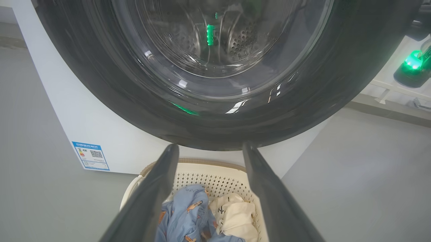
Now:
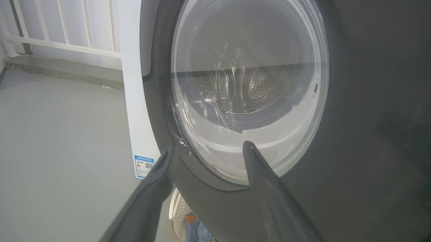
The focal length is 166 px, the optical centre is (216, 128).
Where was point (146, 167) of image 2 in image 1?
[93, 155]
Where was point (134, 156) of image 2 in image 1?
[73, 143]
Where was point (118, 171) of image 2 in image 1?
[60, 162]
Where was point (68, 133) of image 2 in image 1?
out of view
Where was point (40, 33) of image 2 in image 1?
out of view
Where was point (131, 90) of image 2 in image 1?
[35, 41]
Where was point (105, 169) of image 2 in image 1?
[42, 160]
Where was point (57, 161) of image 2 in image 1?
out of view
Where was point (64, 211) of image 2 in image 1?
out of view
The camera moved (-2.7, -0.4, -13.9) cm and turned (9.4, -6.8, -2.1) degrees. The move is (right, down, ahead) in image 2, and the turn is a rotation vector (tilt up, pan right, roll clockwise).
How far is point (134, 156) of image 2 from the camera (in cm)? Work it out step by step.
Match in image 1: (73, 143)
Lens distortion: too large to triangulate
Estimated depth ≈ 56.3 cm
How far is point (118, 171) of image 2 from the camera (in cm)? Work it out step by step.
Match in image 1: (60, 162)
Lens distortion: too large to triangulate
Estimated depth ≈ 65.6 cm
